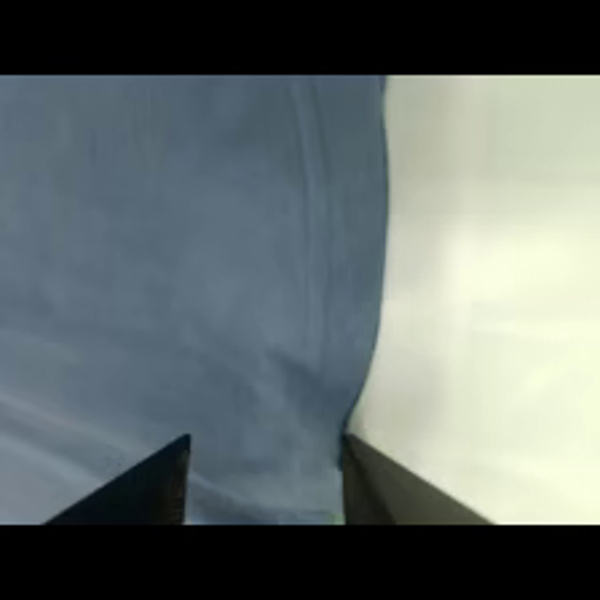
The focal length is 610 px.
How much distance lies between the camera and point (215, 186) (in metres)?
0.191

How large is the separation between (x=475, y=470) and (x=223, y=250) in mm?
111

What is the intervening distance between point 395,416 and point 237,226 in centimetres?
8.3

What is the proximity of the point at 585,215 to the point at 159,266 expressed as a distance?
0.435 ft

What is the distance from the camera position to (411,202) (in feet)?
0.549

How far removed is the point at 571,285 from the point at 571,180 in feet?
0.091

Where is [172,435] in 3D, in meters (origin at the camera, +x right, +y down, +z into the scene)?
(-0.036, 0.042, 0.255)

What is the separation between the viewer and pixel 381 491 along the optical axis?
152mm

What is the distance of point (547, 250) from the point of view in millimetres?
158

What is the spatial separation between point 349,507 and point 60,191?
5.74 inches

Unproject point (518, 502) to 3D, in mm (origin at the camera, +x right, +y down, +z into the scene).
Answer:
(85, 56, 203)

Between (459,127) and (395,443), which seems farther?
(395,443)

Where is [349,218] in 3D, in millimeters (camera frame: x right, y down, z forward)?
(26, -33, 178)

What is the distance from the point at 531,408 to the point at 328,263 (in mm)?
74

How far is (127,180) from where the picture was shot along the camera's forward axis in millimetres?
204

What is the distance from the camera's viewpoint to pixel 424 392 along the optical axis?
7.75 inches

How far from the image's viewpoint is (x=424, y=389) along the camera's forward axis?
196 mm

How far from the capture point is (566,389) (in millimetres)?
175

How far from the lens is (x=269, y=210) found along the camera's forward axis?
18.8cm

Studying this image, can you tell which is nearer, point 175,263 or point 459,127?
point 459,127
